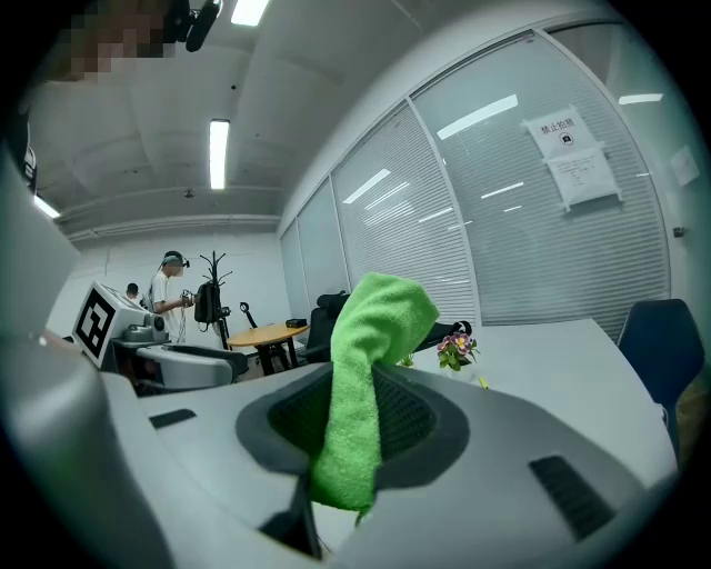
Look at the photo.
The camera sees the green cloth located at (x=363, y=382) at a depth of 0.09 m.
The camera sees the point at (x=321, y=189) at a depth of 1.87 m.
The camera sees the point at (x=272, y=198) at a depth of 3.26 m.
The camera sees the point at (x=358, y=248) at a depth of 1.49 m.
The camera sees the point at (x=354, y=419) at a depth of 0.08 m.
